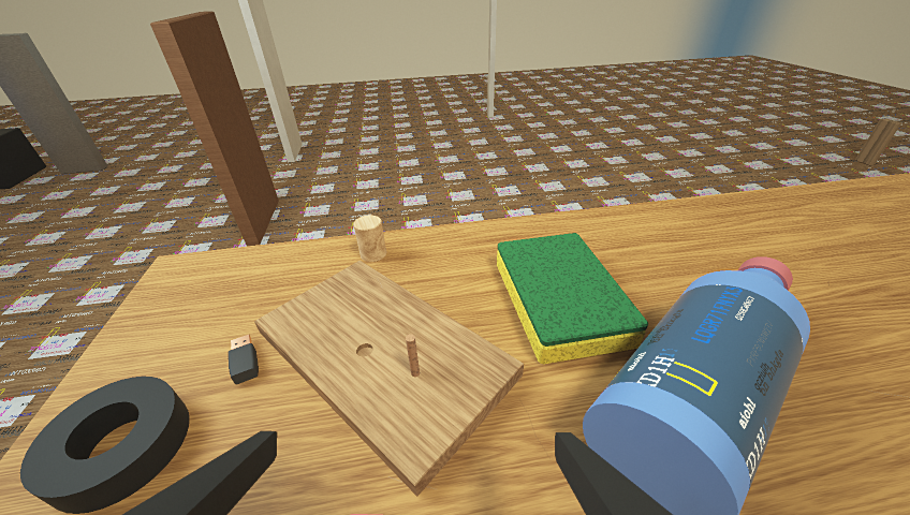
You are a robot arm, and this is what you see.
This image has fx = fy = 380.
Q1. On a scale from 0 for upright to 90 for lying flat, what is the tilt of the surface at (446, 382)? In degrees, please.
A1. 90

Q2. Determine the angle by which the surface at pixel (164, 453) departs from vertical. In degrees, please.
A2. 0

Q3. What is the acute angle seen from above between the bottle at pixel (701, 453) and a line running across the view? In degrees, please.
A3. 44

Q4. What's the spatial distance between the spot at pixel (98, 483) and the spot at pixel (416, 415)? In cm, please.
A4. 15.2

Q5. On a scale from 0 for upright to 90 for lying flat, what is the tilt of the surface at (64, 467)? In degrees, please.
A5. 90

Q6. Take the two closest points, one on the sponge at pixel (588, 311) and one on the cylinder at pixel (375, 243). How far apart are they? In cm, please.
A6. 10.2

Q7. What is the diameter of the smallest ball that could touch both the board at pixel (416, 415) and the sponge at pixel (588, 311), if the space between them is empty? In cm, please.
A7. 1.5

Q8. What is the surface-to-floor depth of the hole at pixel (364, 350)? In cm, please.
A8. 0.4

